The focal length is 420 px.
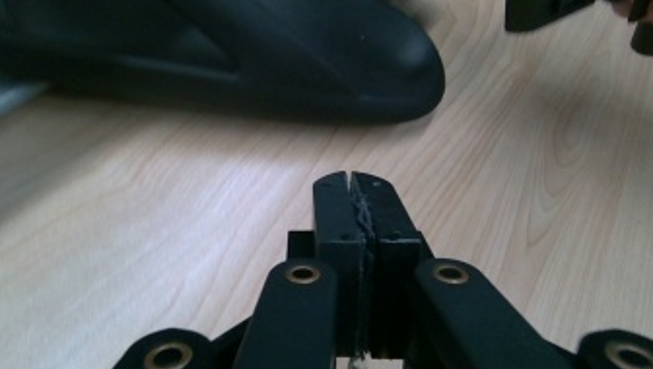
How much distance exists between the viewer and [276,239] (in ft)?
0.628

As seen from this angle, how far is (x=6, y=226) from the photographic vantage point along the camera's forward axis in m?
0.157

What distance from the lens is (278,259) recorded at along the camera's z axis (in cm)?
18.7

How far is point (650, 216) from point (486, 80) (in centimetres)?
14.2

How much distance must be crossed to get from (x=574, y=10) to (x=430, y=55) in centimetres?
7.6

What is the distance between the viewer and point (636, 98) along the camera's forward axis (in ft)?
1.192

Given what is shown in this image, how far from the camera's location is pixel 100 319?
15.2 centimetres

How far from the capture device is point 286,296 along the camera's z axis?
0.225 feet

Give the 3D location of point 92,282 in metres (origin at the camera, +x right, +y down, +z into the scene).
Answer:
(-0.091, 0.038, 0.157)

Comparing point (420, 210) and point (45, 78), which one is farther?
point (420, 210)

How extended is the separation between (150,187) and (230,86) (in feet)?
0.203

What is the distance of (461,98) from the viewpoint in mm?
287

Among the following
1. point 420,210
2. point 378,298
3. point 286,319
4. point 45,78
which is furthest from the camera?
point 420,210

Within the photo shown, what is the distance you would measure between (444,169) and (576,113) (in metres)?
0.146

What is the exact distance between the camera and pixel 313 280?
0.239ft

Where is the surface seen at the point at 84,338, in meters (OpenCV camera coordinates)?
(-0.088, 0.056, 0.147)

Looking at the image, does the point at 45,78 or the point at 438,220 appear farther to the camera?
the point at 438,220

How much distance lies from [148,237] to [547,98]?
0.292 meters

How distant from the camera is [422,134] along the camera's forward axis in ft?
0.844

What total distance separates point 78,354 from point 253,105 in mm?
134

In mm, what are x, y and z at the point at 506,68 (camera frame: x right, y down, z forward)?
(133, -85, 321)

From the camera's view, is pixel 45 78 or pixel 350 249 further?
pixel 45 78

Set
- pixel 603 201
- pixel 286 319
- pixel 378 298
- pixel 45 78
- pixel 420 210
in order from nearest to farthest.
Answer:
pixel 286 319, pixel 378 298, pixel 45 78, pixel 420 210, pixel 603 201
